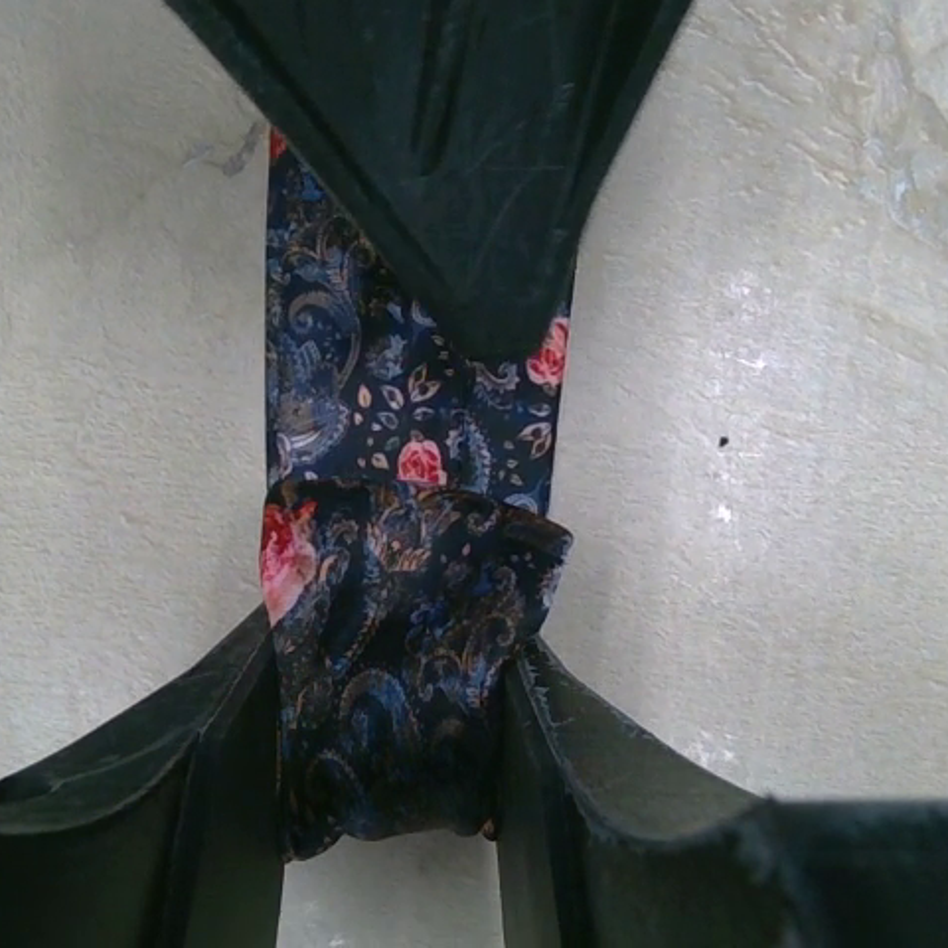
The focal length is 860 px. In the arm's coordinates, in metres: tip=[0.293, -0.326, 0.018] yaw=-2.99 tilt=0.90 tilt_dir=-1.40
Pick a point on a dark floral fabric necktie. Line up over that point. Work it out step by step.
Dark floral fabric necktie: pixel (413, 552)
Going straight down, the gripper lands at: (396, 618)
Offset right in the image ≈ 0.004 m
Offset up in the image ≈ 0.012 m
Image right, in the arm's axes = (cos(yaw), sin(yaw)) = (cos(-2.99), sin(-2.99)) = (-0.989, -0.151)
Image up, in the arm's axes = (-sin(yaw), cos(yaw)) = (0.151, -0.989)
Move = offset right × image right + offset up × image up = 0.004 × (-0.989, -0.151) + 0.012 × (0.151, -0.989) = (-0.002, -0.012) m
New position = tip + move = (0.293, -0.326) + (-0.002, -0.012) = (0.291, -0.338) m
Distance to move = √((-0.002)² + (-0.012)²) = 0.012 m
Already lined up (within 0.02 m)? 0.012 < 0.02, so yes
